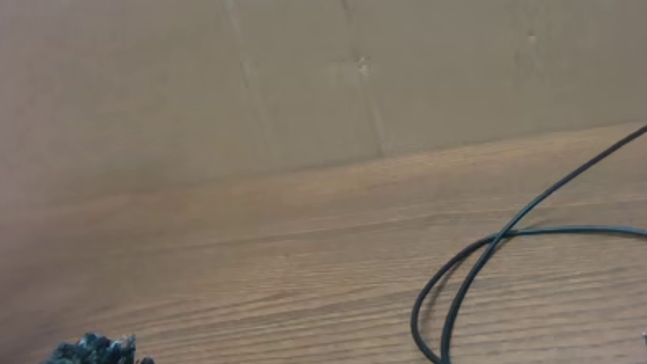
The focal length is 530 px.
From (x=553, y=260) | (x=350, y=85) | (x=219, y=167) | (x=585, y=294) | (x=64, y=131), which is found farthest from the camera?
(x=64, y=131)

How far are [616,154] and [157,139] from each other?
57.4 cm

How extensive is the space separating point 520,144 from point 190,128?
42.4cm

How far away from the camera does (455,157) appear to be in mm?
595

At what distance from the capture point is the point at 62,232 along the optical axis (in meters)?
0.745

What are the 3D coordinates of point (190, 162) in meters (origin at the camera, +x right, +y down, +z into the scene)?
(-0.178, -0.027, 0.753)

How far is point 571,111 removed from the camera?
22.27 inches

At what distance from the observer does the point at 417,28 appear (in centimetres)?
57.7

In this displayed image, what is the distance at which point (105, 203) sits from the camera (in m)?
0.796

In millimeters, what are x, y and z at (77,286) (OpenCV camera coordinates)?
(-253, 108, 589)

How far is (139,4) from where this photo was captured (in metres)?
0.664

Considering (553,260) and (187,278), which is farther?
(187,278)

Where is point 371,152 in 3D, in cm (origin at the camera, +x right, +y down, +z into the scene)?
(6.2, -3.7, 66.4)

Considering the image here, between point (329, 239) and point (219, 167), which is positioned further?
point (219, 167)

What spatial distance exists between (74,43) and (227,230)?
1.101 ft

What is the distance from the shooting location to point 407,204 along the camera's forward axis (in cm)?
53.1

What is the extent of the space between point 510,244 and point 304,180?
0.300m

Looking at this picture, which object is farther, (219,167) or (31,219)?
(31,219)

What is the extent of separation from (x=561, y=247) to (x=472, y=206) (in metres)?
0.108

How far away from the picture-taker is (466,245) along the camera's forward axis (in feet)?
1.446

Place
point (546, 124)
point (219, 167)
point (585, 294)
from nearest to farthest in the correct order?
point (585, 294) < point (546, 124) < point (219, 167)

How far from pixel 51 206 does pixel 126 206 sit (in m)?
0.167

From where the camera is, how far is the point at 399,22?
57.9cm
